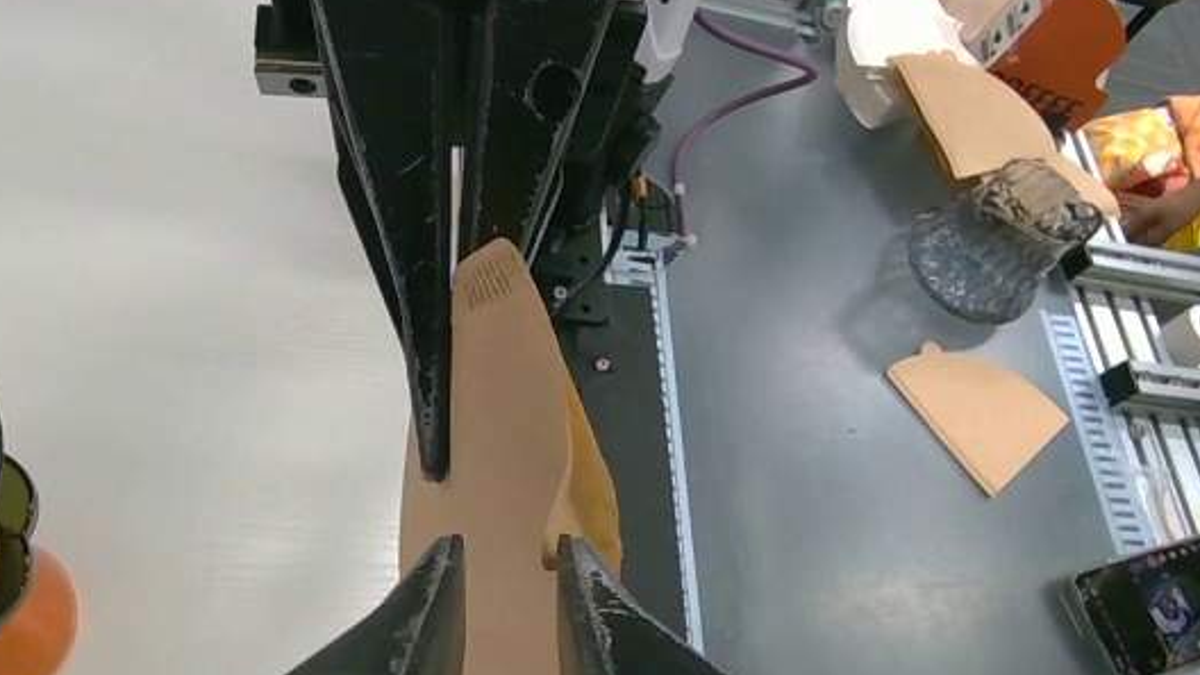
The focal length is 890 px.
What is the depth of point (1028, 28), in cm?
74.2
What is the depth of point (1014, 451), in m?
0.647
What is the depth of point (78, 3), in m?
0.609
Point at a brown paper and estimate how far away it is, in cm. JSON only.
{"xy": [982, 410], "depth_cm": 65.6}
